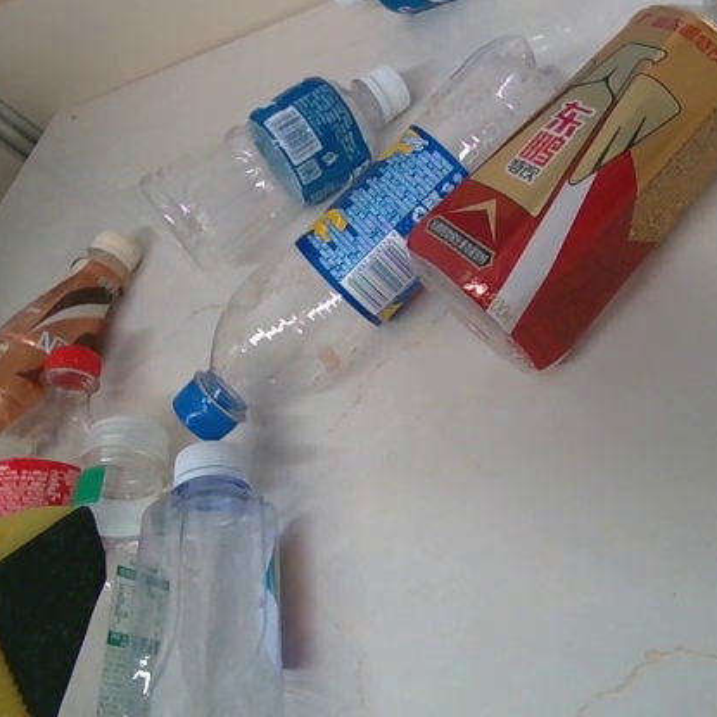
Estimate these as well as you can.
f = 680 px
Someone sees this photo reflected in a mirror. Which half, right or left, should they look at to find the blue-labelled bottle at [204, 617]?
right
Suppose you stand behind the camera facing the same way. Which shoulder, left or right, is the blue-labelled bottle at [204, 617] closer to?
left
